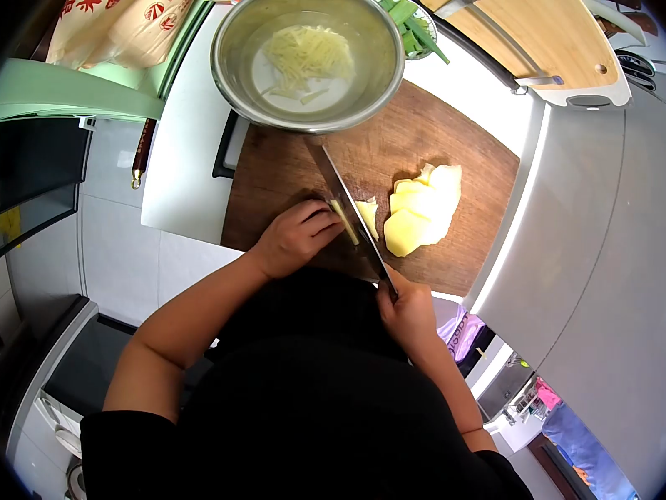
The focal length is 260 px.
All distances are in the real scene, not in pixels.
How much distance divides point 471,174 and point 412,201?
13.7 cm

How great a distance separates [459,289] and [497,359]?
4.710 ft

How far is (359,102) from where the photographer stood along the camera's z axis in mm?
260

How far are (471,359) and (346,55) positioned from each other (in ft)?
3.103

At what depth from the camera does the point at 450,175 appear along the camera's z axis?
311mm

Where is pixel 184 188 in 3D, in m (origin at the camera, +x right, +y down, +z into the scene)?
(-0.201, -0.084, 0.298)

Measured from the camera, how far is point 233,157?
313 millimetres

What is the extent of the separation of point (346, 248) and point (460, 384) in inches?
9.73

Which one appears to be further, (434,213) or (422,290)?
(434,213)

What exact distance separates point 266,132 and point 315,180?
88mm

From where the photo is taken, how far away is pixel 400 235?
34.2 cm

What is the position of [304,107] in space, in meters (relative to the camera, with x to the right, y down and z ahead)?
(-0.036, -0.173, 0.277)

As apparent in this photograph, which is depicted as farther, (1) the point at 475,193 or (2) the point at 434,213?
(1) the point at 475,193

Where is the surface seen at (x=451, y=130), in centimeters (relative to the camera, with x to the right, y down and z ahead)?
(17.5, -18.1, 32.5)

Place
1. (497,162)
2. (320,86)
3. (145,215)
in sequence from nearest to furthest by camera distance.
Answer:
(320,86) < (145,215) < (497,162)

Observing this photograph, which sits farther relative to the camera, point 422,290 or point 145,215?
point 145,215

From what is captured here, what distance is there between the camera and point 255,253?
0.311 m

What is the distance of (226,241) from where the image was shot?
1.065 feet

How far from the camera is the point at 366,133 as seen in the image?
1.002 feet

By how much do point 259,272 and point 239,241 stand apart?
60 millimetres

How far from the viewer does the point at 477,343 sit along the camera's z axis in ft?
2.426

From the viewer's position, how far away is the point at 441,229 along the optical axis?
1.110 ft

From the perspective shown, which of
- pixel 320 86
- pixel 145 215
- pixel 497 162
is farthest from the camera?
pixel 497 162
